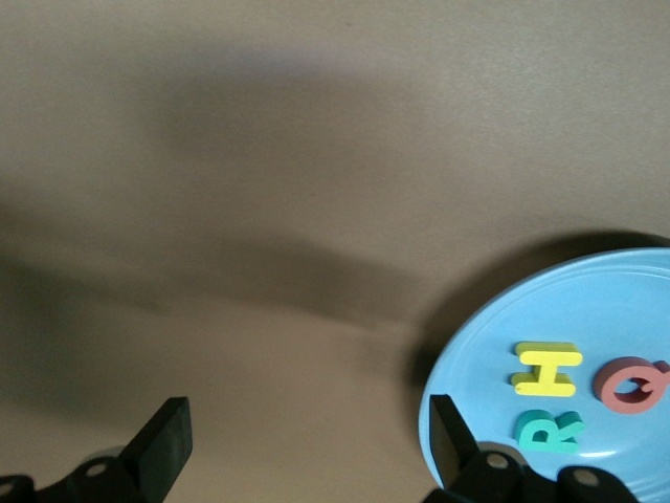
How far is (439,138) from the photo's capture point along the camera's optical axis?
18.5 cm

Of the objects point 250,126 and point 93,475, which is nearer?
point 93,475

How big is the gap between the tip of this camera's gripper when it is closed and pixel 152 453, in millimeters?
63

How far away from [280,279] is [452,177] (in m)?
0.10

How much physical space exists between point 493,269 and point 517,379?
2.56 inches

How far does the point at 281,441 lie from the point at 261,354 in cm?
7.0

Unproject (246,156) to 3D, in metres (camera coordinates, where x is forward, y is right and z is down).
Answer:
(0.196, -0.044, -0.047)

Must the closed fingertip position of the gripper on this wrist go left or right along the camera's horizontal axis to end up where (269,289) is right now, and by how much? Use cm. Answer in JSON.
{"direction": "left", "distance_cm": 2.6}

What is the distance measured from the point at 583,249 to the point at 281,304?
0.16 meters

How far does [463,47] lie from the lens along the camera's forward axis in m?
0.17

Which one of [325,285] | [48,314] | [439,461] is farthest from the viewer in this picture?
[48,314]

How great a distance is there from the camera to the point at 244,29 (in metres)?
0.17

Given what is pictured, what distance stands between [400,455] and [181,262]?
0.18m

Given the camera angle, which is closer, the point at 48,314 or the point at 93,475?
the point at 93,475

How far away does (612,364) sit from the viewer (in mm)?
214

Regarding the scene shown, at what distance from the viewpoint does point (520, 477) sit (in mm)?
98

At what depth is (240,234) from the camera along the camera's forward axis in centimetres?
21.2

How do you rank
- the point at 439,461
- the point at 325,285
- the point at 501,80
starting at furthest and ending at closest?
the point at 325,285, the point at 501,80, the point at 439,461

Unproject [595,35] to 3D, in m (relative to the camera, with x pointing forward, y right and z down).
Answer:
(0.164, 0.106, -0.089)

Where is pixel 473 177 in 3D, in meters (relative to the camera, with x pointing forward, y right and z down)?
(0.190, 0.064, -0.036)

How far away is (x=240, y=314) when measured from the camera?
0.23 metres

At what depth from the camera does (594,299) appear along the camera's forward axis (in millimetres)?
203

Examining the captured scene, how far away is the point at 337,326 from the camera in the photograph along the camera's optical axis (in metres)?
0.23

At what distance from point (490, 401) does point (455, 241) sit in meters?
0.10

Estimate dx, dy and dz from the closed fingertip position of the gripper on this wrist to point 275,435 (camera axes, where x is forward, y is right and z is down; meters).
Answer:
(0.101, -0.030, 0.060)

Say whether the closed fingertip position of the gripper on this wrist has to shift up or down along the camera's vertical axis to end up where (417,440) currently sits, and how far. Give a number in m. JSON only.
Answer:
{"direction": "down", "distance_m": 0.059}
